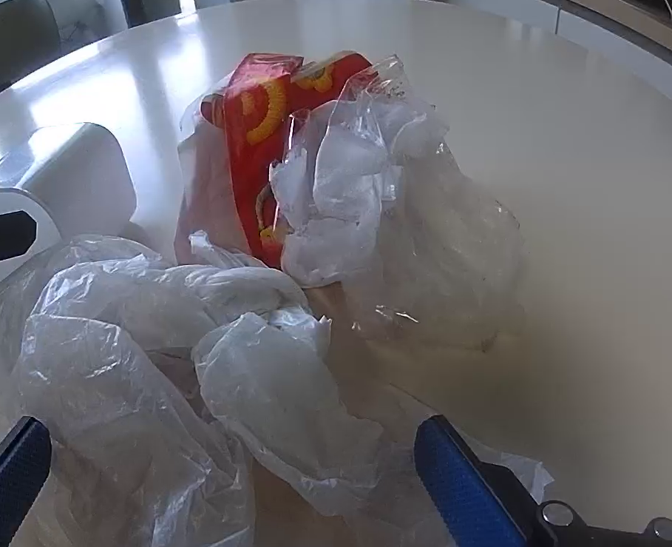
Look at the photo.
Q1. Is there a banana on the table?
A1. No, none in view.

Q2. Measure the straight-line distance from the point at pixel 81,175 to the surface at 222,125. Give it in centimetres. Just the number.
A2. 6.4

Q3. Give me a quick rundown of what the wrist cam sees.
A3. A pale, glossy round-edged table has several crumpled clear or whitish plastic bags on it, with a red and yellow packet behind them. A white rounded object sits at the left edge. Two blue-padded gripper fingers show at the bottom of the frame.

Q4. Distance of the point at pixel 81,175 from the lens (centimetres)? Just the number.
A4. 15.8

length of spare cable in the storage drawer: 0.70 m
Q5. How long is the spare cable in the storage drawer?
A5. The spare cable is 0.70 m long.

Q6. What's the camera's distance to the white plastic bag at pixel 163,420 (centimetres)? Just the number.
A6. 8.9

